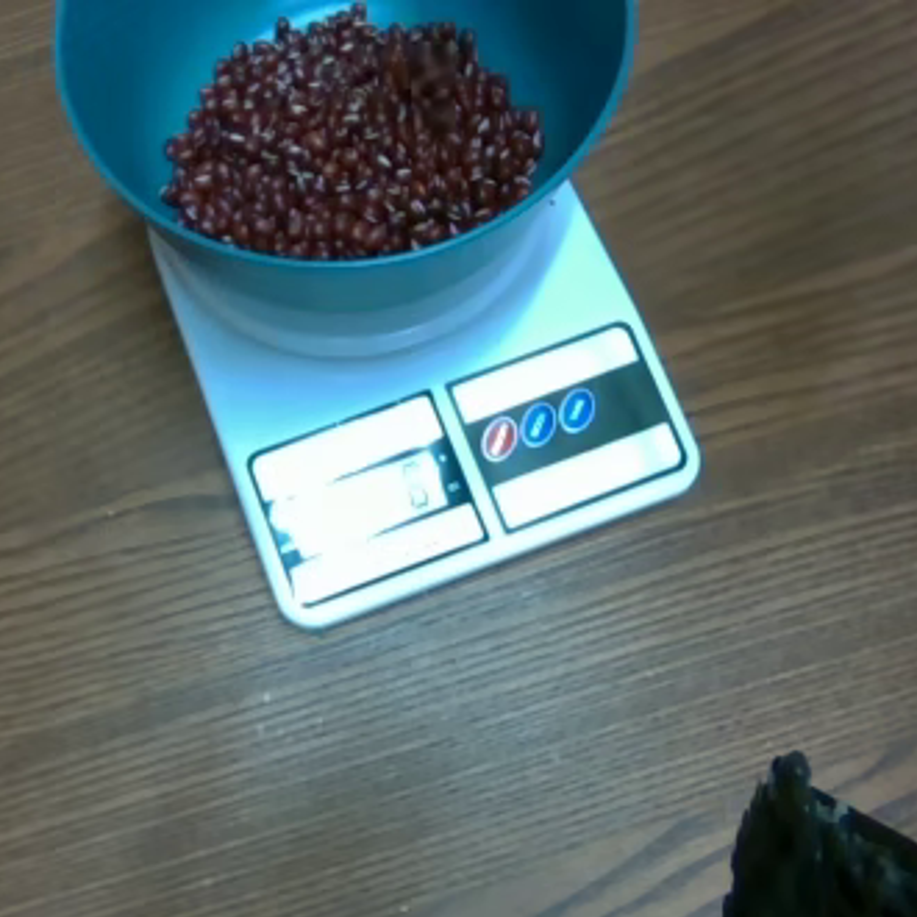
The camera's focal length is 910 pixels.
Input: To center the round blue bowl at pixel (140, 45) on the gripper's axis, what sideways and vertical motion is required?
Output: left 6.1 centimetres, up 7.7 centimetres
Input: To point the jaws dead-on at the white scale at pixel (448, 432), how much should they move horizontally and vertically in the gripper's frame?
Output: right 4.2 centimetres, down 4.2 centimetres
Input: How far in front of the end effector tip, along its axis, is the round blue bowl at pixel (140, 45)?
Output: 26.1 centimetres
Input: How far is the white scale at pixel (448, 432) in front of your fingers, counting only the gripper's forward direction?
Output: 21.8 centimetres
